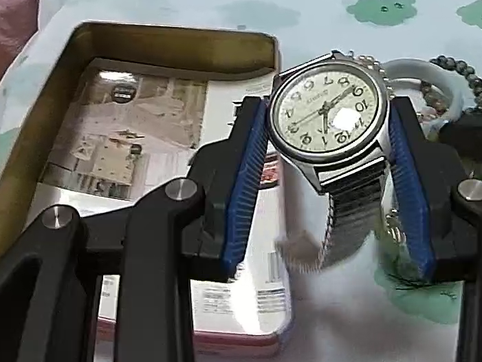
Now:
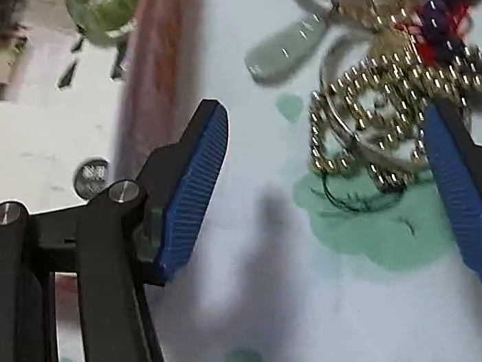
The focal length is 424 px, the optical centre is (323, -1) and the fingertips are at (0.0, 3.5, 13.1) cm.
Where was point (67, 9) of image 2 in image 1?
[177, 125]
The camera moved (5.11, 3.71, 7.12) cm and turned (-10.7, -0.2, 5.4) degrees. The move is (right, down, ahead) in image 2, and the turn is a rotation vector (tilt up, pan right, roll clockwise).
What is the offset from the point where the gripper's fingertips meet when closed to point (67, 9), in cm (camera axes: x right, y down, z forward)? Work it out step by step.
Same point in image 1: (177, 125)
Lens distortion: too large to triangulate
Depth ~ 19.1 cm
Right of the camera ~ -13.3 cm
Down from the camera ~ 0.5 cm
From the fingertips = (right, down, depth) - fingertips = (-13.3, 0.5, 19.1) - (0.0, 3.5, 13.1) = (-13.3, -3.0, 6.0) cm
Between the fingers? no
